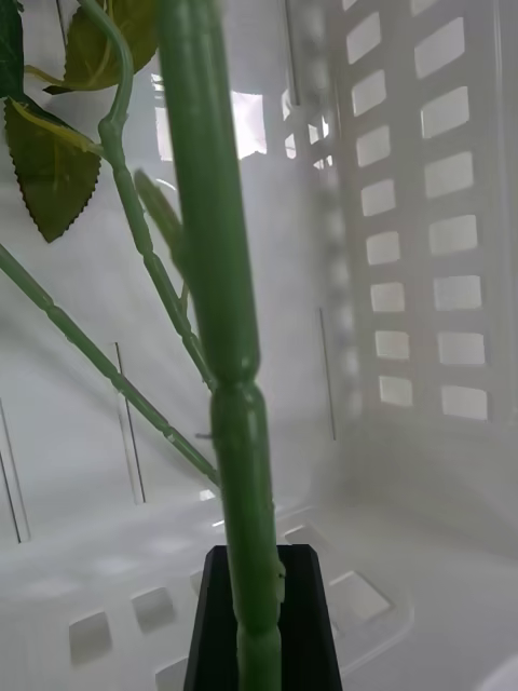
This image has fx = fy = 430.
0.07 m: is point (491, 397) farther than that from the camera?
1) Yes
2) No
1

What's the distance from my viewpoint to point (134, 502)?
1) 0.28 m
2) 0.43 m
3) 0.19 m
4) 0.12 m
3

Distance of point (139, 412) from the lens?
1) 0.19 m
2) 0.32 m
1

Report the depth value at point (496, 34).
1) 0.15 m
2) 0.10 m
1

How far from the camera would you say point (417, 208) is?
1) 0.05 m
2) 0.10 m
3) 0.03 m
4) 0.19 m
4

What's the camera depth reading for point (159, 160)?
1) 0.19 m
2) 0.95 m
3) 0.32 m
4) 0.55 m
1

the camera and point (346, 585) less than 0.4 m apart?
1) Yes
2) No
1

